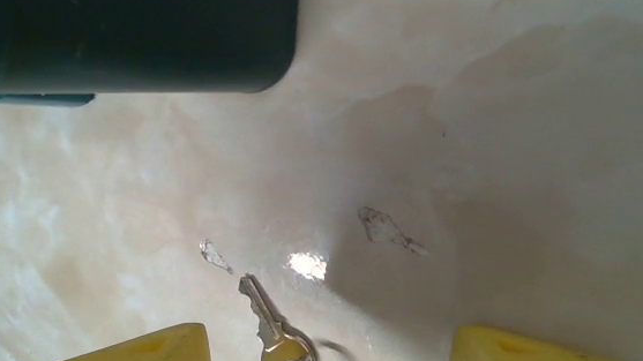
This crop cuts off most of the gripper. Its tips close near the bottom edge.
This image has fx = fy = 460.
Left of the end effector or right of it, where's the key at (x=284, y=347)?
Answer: Left.
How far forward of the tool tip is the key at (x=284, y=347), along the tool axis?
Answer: 1.5 centimetres.
